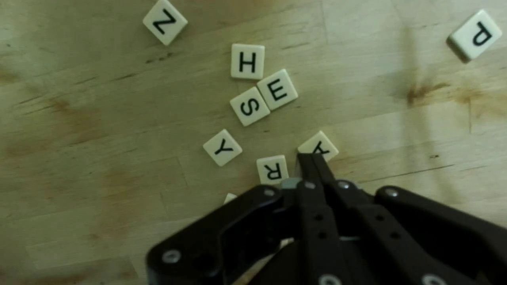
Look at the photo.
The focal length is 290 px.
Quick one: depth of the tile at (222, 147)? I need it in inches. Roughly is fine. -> 7 in
